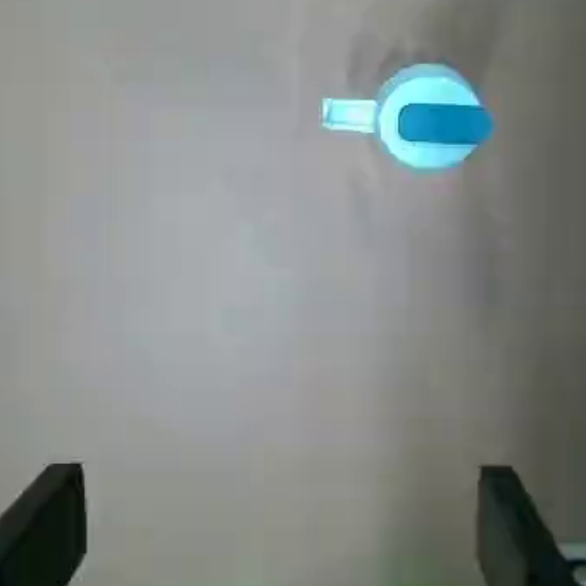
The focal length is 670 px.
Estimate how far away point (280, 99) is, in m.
0.58
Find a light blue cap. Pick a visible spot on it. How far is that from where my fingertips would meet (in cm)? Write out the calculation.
Where the fingertips would meet: pixel (286, 476), depth ≈ 15.6 cm
Light blue cap: pixel (428, 116), depth ≈ 38.6 cm
Forward = object depth − fingertip depth = 38.6 − 15.6 = 23.0 cm
Right of the fingertips ≈ 7.0 cm
Down from the fingertips ≈ -13.3 cm
Total distance = √(forward² + right² + down²) = √(23.0² + 7.0² + (-13.3)²) = 27.5 cm
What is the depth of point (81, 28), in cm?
57.5
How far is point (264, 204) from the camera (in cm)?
60.4
